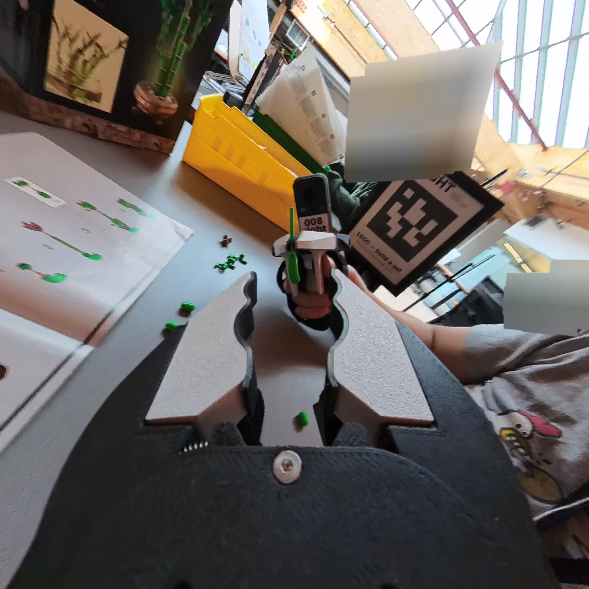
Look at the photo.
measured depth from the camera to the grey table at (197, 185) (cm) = 41.7
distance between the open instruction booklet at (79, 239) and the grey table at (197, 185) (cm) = 25.2
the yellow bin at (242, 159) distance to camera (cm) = 44.0
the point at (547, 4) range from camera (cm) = 432.0
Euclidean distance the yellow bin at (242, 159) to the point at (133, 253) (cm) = 29.3
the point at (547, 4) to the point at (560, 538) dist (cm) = 789.6
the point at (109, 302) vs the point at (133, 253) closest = point at (109, 302)
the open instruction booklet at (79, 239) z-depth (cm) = 20.6
